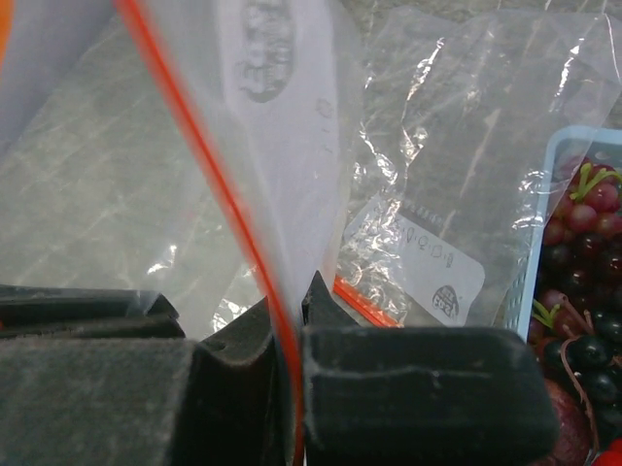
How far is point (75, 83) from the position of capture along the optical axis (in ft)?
1.569

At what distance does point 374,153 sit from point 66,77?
41.4 centimetres

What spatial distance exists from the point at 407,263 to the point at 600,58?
0.272 m

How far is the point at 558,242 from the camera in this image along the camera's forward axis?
26.0 centimetres

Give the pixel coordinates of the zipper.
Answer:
[209, 165]

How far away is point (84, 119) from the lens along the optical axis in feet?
1.495

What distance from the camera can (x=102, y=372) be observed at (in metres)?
0.032

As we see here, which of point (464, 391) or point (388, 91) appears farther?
point (388, 91)

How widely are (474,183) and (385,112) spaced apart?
0.113 metres

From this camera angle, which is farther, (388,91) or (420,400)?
(388,91)

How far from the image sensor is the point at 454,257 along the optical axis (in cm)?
32.1

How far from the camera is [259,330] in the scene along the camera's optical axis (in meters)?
0.085

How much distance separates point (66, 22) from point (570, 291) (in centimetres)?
63.8

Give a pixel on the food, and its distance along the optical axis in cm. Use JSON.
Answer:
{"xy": [586, 254], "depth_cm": 24.8}

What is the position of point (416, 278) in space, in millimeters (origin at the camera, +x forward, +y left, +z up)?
(322, -83, -40)

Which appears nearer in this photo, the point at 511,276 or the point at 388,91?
the point at 511,276

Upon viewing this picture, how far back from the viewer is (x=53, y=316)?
123mm

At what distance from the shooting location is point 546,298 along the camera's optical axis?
0.262 m

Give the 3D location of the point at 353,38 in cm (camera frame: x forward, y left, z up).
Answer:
(42.0, -3.9, 21.2)
